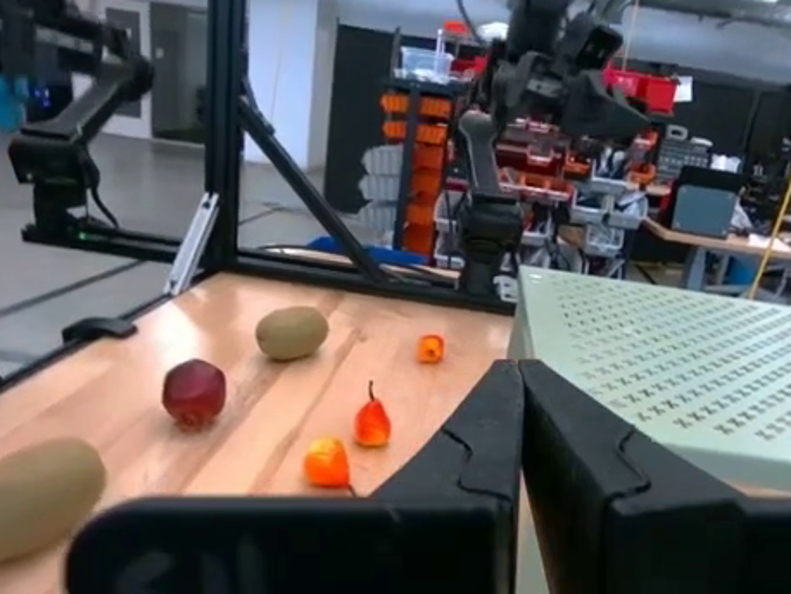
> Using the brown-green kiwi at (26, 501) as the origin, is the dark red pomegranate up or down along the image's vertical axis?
Up
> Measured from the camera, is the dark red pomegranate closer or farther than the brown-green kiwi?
Farther
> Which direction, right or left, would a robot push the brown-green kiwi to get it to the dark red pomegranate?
Right
